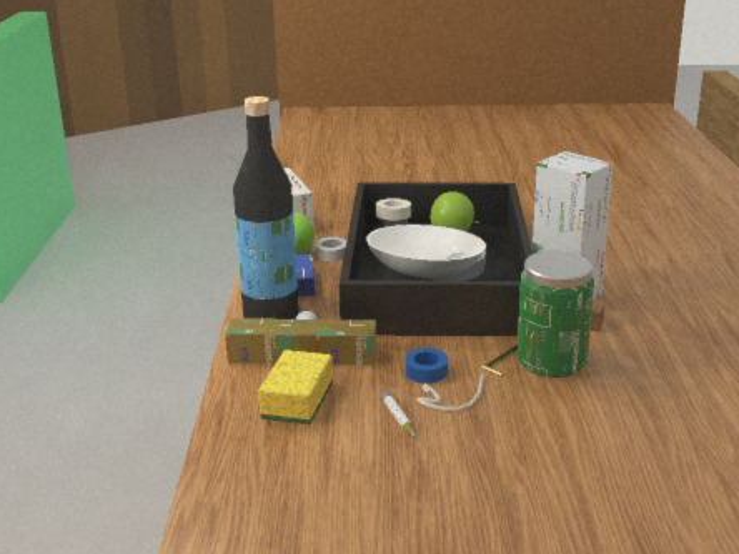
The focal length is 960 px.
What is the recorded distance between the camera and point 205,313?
2.942 metres

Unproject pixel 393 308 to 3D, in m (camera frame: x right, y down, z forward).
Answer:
(0.031, 0.041, 1.251)

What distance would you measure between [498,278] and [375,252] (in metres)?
0.203

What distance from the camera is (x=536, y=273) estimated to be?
111.9cm

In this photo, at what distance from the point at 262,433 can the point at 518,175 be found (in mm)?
917

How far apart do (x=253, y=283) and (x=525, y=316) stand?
0.364 metres

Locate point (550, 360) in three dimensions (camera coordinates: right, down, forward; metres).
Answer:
(0.217, 0.100, 1.150)

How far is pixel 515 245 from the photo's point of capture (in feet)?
4.767

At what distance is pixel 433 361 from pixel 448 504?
263 mm

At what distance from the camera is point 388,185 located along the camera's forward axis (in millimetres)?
1569

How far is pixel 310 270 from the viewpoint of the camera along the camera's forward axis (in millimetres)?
1385

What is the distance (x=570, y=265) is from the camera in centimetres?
113.6

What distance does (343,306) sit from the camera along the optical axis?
4.113 ft

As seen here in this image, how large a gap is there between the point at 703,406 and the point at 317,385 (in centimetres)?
44.6

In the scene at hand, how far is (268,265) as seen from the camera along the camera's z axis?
126.1cm

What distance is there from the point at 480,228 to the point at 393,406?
1.812ft

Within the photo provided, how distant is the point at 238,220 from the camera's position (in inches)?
49.20

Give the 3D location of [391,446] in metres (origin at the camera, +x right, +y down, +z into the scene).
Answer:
(0.025, 0.184, 1.049)
